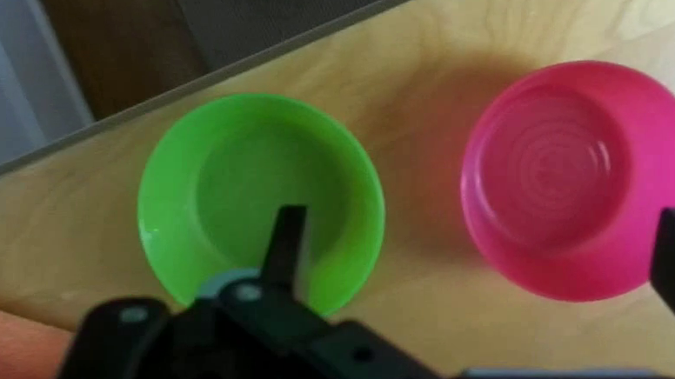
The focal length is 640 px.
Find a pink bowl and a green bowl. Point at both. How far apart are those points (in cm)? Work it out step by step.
Pink bowl: at (554, 171), depth ≈ 34.5 cm
Green bowl: at (260, 188), depth ≈ 35.2 cm
Offset across the image ≈ 16.0 cm
Depth offset = 35.2 - 34.5 = 0.7 cm
Distance = √(offset across the image² + depth offset²) = √(16.0² + 0.7²) = 16.0 cm
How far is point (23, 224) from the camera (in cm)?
35.8
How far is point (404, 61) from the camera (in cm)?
34.5
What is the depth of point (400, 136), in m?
0.351
